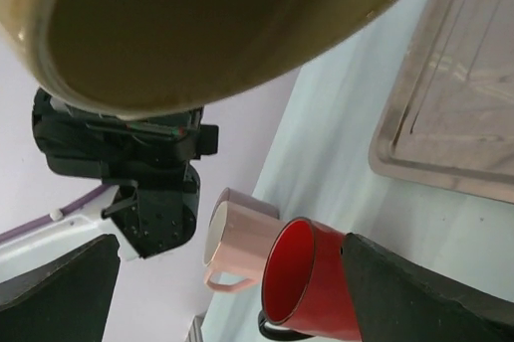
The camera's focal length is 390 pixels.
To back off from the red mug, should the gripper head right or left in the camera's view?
left

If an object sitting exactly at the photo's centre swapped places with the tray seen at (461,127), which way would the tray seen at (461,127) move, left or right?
left

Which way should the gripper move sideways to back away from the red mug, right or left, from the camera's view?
left

